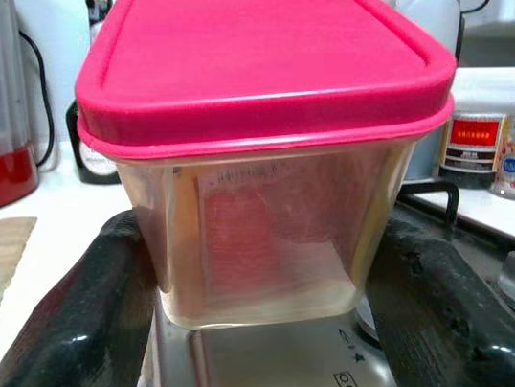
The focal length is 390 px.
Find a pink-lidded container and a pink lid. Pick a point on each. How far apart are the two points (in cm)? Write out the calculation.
Pink-lidded container: at (260, 100), depth ≈ 5.7 cm
Pink lid: at (268, 56), depth ≈ 7.0 cm
Difference across the image ≈ 1.1 cm
Depth difference = 7.0 − 5.7 = 1.3 cm
Total distance = √(difference across the image² + depth difference²) = √(1.1² + 1.3²) = 1.7 cm
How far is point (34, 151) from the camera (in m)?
0.547
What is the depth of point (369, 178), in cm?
6.9
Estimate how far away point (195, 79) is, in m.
0.063
